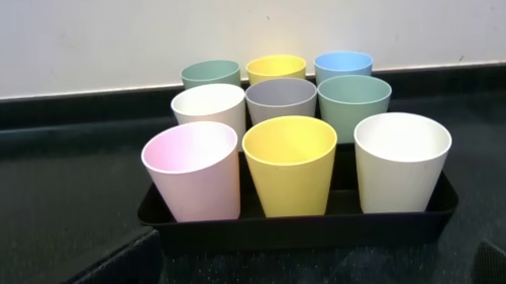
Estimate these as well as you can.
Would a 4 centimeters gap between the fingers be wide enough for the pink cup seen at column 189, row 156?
No.

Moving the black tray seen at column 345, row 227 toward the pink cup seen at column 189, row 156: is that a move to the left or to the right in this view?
Left.

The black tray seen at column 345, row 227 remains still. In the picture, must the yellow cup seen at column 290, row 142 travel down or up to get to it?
Down.

